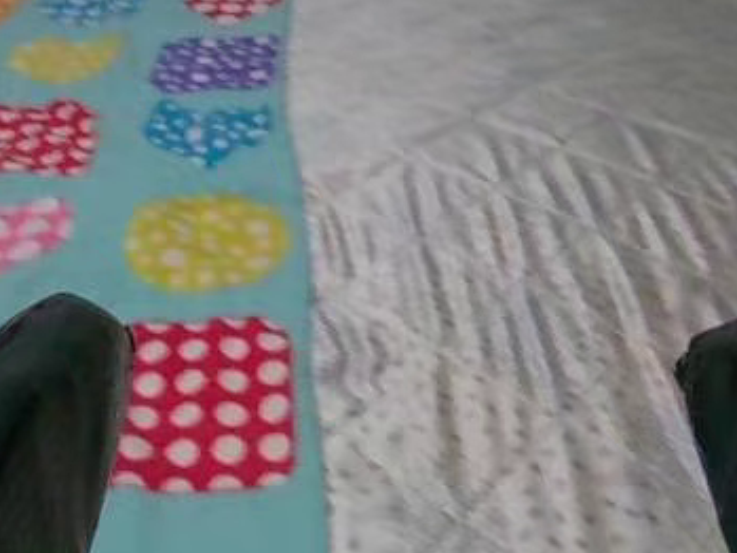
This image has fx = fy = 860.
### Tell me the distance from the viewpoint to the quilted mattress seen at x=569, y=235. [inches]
27.2 inches.

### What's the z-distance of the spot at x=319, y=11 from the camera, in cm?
104.8 centimeters.

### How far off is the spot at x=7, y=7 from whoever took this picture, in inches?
40.3 inches.

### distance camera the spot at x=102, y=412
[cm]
9.0 centimeters.

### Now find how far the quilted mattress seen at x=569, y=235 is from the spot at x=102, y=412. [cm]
63.2 centimeters.

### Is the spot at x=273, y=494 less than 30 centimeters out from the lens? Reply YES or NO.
NO.

